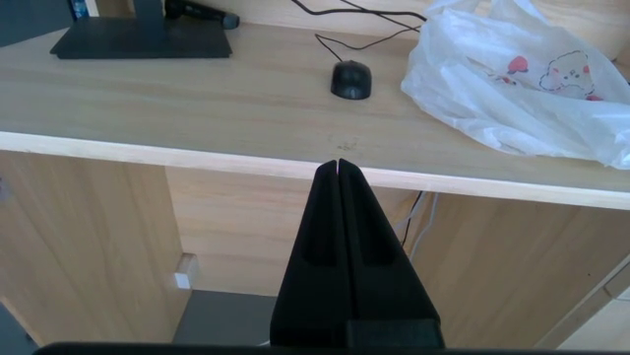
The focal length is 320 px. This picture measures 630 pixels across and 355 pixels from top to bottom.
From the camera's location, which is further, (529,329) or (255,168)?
(529,329)

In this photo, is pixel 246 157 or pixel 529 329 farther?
pixel 529 329

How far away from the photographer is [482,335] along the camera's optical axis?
59.4 centimetres

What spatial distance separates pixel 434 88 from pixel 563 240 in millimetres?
282

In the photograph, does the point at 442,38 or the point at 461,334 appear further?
the point at 461,334

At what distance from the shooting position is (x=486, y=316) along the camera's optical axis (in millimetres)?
587

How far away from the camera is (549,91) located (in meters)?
0.436

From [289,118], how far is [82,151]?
0.189 m

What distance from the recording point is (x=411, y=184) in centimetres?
28.5

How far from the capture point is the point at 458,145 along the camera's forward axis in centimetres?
32.1

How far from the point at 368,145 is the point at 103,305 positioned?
2.065ft

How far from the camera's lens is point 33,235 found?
0.471 metres

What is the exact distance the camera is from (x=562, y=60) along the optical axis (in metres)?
0.443

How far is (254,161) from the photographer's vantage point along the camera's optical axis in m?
0.280

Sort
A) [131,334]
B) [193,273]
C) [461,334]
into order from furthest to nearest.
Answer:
[193,273] > [131,334] > [461,334]

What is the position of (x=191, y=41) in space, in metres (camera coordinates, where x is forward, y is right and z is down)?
(0.479, -0.168, -0.215)

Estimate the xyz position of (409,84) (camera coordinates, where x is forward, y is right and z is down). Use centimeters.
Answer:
(38.5, 12.3, -12.4)

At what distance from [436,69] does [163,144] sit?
284mm

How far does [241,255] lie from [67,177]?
0.610m

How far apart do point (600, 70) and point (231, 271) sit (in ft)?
3.402

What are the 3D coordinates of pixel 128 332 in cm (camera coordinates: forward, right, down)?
(75.7, -40.5, 32.8)

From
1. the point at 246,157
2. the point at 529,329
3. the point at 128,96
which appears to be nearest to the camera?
the point at 246,157

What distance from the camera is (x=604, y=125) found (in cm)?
23.8
